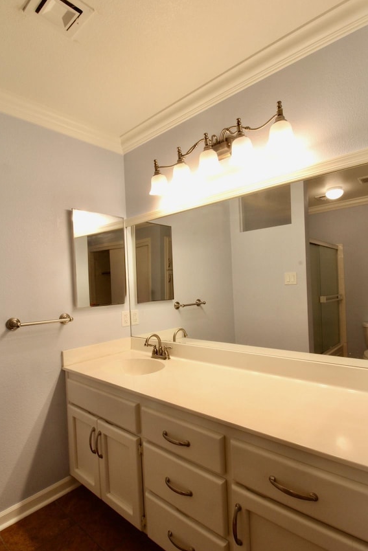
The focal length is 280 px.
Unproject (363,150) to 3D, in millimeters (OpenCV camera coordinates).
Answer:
(730, -507, 1140)

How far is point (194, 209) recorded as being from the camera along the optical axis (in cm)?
178

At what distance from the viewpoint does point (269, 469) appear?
831mm

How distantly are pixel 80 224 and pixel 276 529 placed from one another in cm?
184

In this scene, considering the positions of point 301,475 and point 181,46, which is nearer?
point 301,475

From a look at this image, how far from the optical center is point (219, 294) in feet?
5.48

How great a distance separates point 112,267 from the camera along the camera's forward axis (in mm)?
2108

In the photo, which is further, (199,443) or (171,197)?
(171,197)

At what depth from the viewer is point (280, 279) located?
4.58 ft

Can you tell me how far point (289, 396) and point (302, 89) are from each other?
4.49 feet

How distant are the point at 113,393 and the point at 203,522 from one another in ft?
2.20

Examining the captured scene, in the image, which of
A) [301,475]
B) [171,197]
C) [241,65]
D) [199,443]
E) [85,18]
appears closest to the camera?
[301,475]

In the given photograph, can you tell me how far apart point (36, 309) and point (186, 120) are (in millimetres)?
1476

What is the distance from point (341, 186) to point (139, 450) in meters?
1.48

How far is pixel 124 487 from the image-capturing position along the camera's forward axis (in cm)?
134

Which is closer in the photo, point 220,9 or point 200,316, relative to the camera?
point 220,9

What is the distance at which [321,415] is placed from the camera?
930 mm

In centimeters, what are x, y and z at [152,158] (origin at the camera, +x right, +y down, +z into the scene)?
(-22, -82, 202)

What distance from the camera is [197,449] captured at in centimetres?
101

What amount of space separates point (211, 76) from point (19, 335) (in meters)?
1.79

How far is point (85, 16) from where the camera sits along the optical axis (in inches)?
46.9

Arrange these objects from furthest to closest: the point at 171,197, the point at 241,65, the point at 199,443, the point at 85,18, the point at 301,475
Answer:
the point at 171,197 → the point at 241,65 → the point at 85,18 → the point at 199,443 → the point at 301,475

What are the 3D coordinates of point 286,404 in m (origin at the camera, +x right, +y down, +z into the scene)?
(0.38, 0.48, 1.02)
